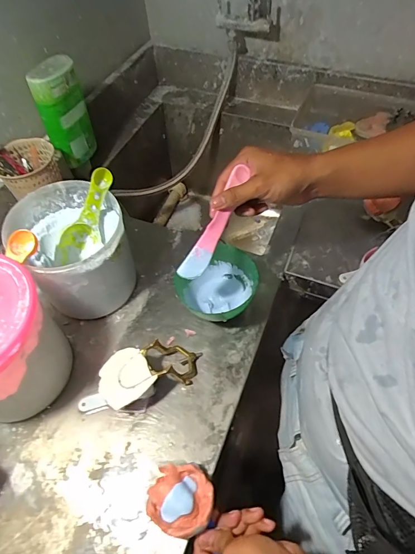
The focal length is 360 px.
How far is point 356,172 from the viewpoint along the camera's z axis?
1.393ft

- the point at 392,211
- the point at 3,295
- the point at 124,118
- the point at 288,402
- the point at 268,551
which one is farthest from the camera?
the point at 124,118

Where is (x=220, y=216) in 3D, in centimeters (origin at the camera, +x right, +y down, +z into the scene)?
(1.7, -7.7, 46.3)

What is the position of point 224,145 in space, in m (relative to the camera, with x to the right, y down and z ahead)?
(0.044, -0.339, 0.931)

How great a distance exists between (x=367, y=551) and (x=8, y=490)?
413mm

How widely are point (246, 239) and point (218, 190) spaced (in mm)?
579

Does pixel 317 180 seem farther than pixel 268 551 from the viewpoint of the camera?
Yes

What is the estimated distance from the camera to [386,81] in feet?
2.55

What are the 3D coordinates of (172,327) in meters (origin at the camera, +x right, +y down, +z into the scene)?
(-0.056, 0.080, 0.571)

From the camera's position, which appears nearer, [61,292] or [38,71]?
[61,292]

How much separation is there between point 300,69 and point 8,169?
0.66 m

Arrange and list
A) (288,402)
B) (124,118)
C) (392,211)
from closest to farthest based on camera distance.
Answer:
(288,402)
(392,211)
(124,118)

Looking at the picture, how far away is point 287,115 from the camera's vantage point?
87.1cm

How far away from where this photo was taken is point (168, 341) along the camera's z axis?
0.56 metres

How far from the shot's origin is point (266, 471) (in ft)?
3.69

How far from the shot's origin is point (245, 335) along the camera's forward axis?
1.815 feet

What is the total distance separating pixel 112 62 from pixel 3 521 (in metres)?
0.96

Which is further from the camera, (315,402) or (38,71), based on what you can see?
(38,71)

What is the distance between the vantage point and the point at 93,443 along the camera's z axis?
47.7cm

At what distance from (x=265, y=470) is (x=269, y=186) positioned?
1.00m

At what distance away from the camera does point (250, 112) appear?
0.89 meters

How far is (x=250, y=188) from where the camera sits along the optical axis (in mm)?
433
